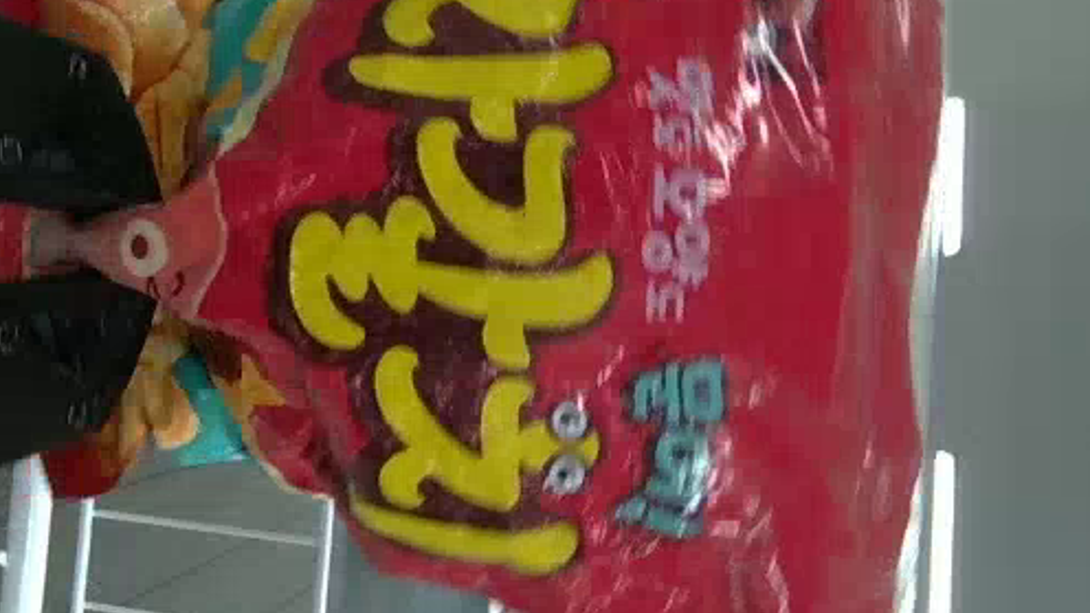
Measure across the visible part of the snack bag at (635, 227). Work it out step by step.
Physical span ≈ 12.1 cm
Opposite edges: (167, 201), (918, 243)
Span in the image = √((918 - 167)² + (243 - 201)²) = 752 px
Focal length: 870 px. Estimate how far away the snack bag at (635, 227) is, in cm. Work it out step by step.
Depth = focal length × physical span / span in the image = 870 × 12.1 / 752 = 14.0 cm
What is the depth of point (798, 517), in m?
0.137
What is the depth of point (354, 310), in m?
0.141
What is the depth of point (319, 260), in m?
0.141
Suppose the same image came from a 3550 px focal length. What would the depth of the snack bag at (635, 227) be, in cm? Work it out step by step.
Depth = focal length × physical span / span in the image = 3550 × 12.1 / 752 = 57.1 cm
